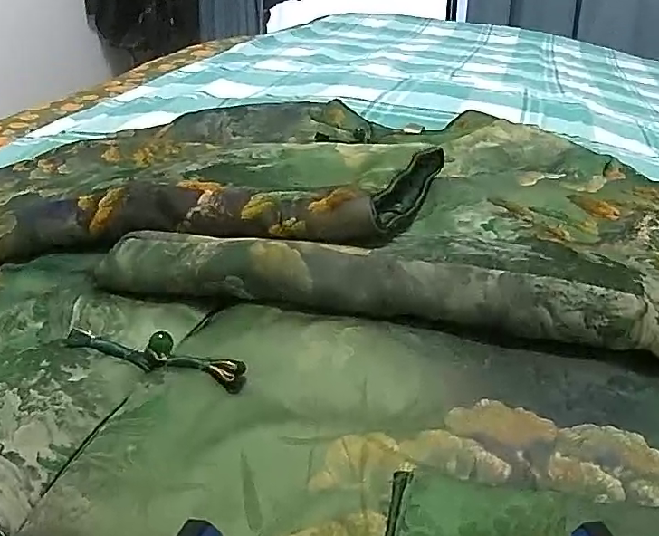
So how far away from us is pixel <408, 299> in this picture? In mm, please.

214 millimetres

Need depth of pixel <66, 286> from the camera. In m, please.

0.264 metres

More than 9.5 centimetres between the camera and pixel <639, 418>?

yep

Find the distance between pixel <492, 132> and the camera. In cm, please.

46.1 centimetres

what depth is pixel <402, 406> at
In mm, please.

172 millimetres

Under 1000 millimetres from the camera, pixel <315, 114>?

yep

